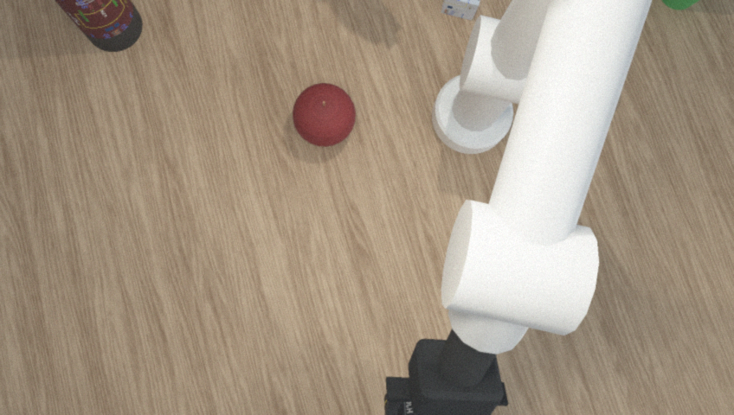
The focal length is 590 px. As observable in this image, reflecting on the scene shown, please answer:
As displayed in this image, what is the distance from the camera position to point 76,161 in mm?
778

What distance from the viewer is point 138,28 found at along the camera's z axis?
80.4 centimetres

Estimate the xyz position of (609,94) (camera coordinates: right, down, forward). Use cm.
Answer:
(15.5, -7.2, 37.8)

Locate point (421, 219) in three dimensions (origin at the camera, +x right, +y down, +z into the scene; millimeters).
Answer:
(73, 16, 794)

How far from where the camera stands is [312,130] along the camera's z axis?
741 mm

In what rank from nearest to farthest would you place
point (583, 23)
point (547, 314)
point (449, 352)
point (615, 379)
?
1. point (583, 23)
2. point (547, 314)
3. point (449, 352)
4. point (615, 379)

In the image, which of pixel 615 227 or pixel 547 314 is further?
pixel 615 227

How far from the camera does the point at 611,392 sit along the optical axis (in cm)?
76.9

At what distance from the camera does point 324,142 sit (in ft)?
2.475

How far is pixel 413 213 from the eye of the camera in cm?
79.4

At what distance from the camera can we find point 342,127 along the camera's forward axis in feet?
2.445

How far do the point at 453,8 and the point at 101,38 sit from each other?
0.472 meters

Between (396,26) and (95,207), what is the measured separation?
475 mm

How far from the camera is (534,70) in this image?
1.291 ft

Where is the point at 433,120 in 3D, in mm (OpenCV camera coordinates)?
(90, -118, 808)

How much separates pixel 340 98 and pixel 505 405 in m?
0.404

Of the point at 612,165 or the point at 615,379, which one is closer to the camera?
the point at 615,379

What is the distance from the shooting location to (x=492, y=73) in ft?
2.003

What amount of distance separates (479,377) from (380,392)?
0.268 meters

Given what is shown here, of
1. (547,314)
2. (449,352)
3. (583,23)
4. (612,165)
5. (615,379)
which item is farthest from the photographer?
(612,165)

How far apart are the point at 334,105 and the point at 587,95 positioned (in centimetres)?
40.8

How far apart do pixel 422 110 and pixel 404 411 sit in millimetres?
399
